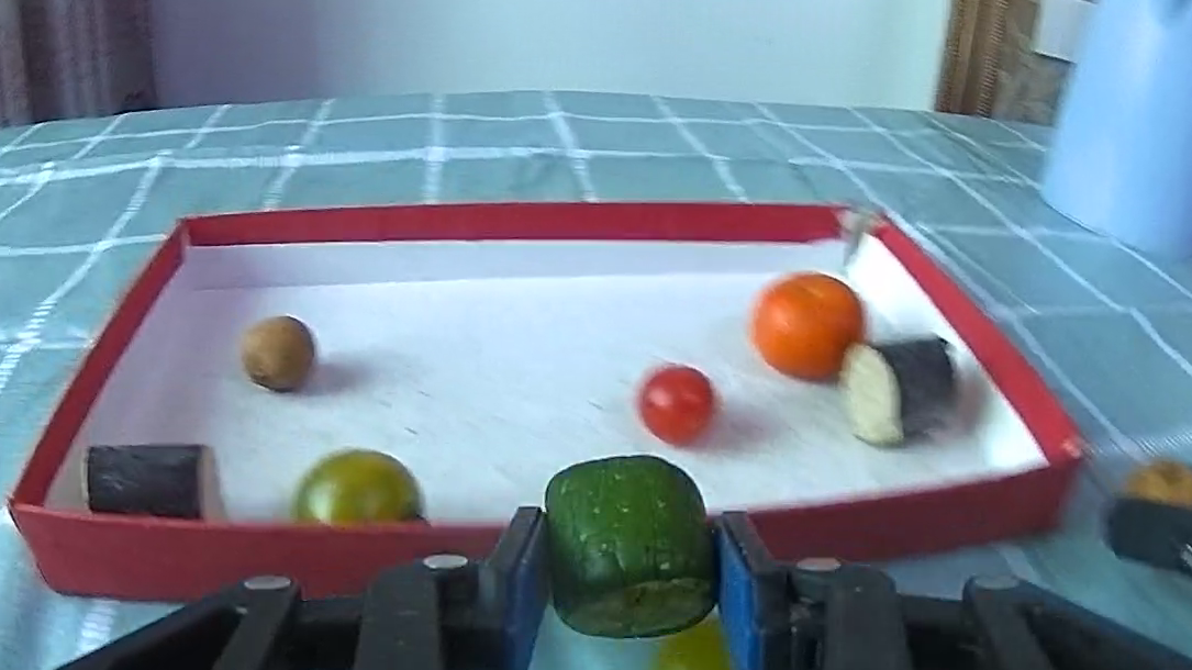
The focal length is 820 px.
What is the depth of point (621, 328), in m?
0.327
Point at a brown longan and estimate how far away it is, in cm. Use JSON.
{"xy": [279, 354], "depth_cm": 26.0}
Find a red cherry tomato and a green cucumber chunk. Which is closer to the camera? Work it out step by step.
Red cherry tomato: pixel (677, 403), depth: about 26.0 cm
Green cucumber chunk: pixel (627, 559), depth: about 12.8 cm
Depths: 12.8 < 26.0
Answer: green cucumber chunk
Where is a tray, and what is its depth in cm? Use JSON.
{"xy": [312, 560], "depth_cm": 18.1}
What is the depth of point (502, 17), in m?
1.101
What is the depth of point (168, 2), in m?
1.081
